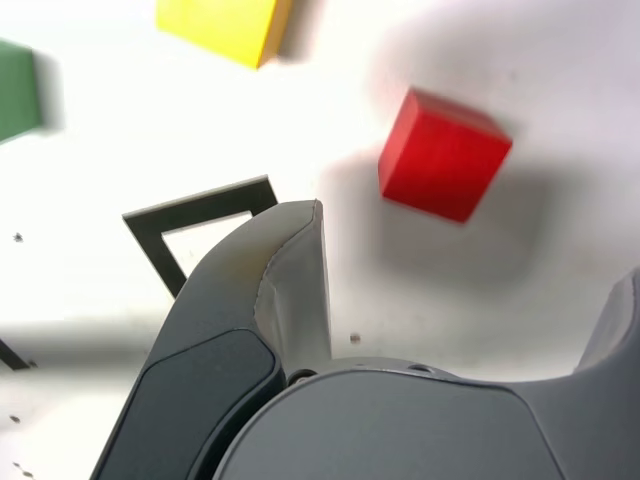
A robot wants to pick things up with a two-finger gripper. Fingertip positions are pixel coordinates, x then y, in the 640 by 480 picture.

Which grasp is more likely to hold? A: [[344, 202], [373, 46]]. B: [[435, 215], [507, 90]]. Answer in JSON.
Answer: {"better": "B", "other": "slips"}

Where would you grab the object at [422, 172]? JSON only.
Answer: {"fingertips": [[415, 52], [445, 222]]}

